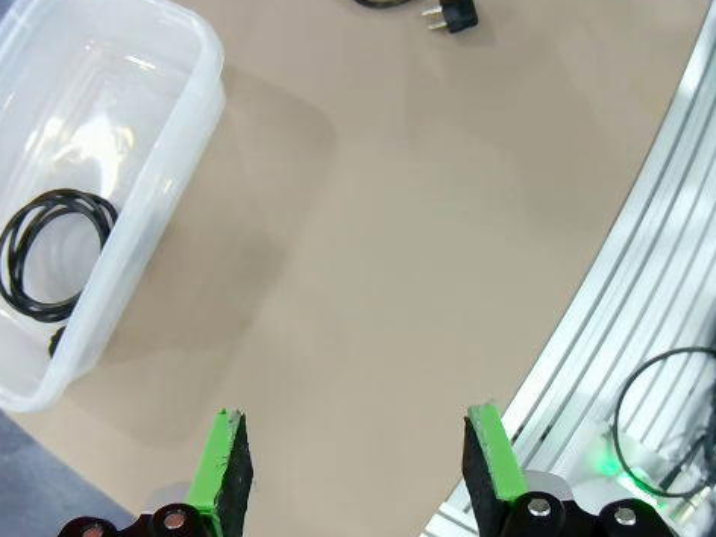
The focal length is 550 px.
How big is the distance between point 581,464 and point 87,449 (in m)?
0.548

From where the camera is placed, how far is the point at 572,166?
0.466 meters

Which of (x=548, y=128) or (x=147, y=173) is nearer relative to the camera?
(x=147, y=173)

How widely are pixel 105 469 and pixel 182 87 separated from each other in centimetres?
36.6

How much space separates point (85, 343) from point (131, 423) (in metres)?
0.127

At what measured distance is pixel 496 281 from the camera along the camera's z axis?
18.24 inches

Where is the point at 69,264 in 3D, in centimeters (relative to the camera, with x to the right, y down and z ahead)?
(-26.9, -0.6, 46.5)

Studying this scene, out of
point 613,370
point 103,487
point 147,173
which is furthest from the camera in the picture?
point 613,370

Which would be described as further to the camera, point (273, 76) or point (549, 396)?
point (549, 396)

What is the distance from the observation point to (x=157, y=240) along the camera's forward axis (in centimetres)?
46.1

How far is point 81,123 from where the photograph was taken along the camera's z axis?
471 mm

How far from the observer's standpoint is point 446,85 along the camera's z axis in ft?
1.552

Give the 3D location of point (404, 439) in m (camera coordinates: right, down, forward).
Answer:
(0.040, 0.147, 0.459)

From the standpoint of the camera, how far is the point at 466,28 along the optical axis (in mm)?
454

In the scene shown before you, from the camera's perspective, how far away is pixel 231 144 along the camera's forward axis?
1.560 ft

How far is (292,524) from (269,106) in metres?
0.376

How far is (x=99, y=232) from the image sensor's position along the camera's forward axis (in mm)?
431

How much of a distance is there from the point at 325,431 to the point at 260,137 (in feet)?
0.867

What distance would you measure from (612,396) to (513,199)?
0.302 meters

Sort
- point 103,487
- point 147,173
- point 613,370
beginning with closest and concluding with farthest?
point 147,173
point 103,487
point 613,370

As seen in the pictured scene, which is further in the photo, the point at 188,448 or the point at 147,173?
the point at 188,448

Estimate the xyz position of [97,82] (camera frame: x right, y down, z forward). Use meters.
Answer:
(-0.250, -0.182, 0.472)

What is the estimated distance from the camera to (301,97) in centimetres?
47.6
